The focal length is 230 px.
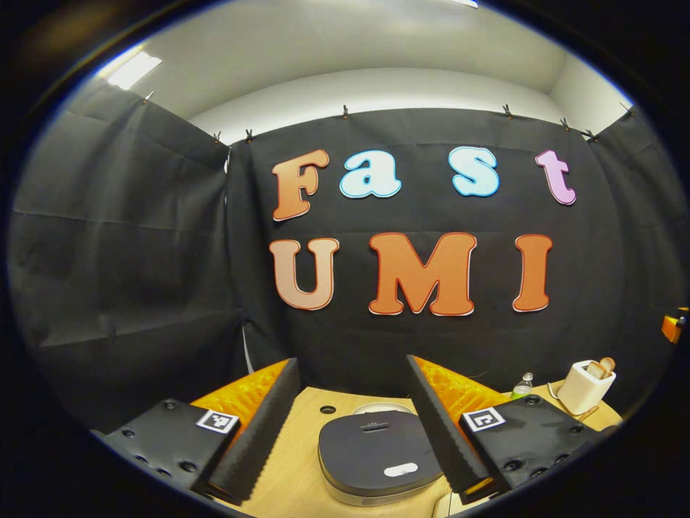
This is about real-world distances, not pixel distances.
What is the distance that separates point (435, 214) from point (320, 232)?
42.3 centimetres

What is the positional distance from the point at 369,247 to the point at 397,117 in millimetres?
642

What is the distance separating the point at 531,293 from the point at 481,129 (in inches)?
29.33

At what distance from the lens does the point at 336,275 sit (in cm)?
82.3

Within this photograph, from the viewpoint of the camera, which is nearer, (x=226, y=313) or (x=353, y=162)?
(x=353, y=162)

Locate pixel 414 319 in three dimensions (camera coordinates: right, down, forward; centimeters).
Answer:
(23.8, 23.3, 73.7)

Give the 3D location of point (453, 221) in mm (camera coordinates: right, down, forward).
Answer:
(368, -144, 707)

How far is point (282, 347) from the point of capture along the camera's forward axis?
37.80 inches

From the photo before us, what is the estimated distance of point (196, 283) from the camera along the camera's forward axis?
0.783 meters

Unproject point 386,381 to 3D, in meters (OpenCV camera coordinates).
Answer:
(0.159, 0.538, 0.762)

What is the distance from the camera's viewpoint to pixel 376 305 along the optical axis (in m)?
0.774

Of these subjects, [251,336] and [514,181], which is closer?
[514,181]

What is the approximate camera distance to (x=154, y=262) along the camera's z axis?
0.603 metres

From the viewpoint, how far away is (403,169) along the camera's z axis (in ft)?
2.503

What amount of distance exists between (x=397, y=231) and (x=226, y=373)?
0.998 m

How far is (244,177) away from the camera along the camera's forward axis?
981 millimetres

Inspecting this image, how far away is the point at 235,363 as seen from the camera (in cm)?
88.4

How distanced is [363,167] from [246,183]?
1.860 ft

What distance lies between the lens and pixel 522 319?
0.611 meters

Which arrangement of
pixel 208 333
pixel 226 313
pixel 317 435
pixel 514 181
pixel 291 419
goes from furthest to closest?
pixel 226 313 → pixel 208 333 → pixel 514 181 → pixel 291 419 → pixel 317 435

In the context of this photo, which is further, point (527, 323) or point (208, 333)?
point (208, 333)

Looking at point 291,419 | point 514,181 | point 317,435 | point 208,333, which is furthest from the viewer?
point 208,333

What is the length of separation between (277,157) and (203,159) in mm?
366
